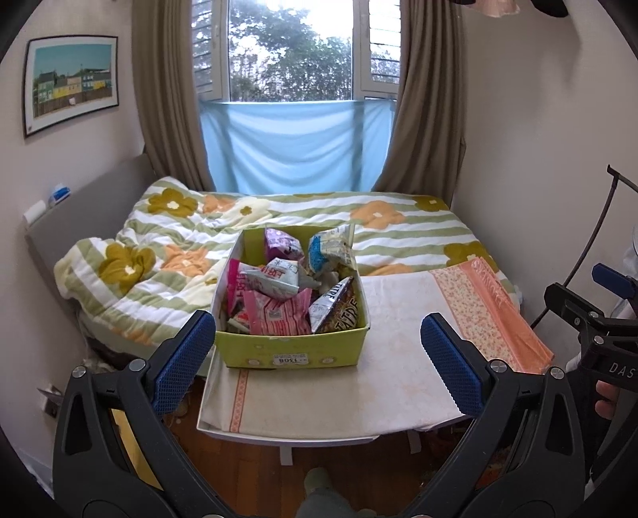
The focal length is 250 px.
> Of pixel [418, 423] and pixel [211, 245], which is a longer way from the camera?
pixel [211, 245]
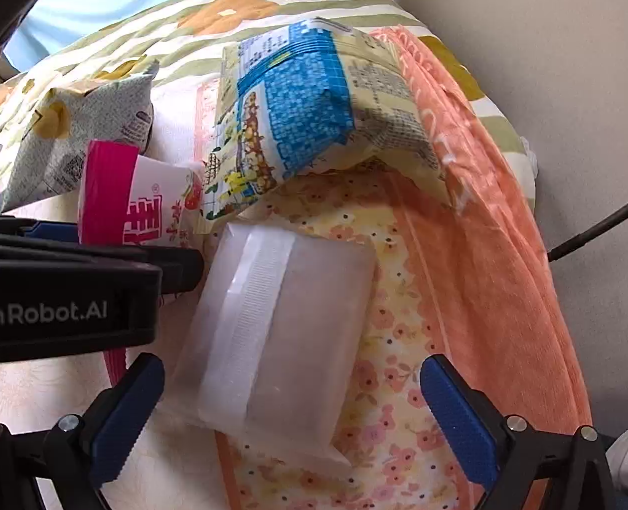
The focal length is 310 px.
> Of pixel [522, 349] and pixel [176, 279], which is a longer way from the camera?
pixel [176, 279]
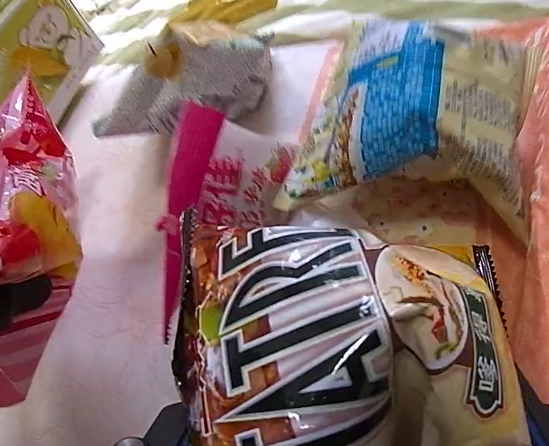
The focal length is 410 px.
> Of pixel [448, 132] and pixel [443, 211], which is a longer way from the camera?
pixel [443, 211]
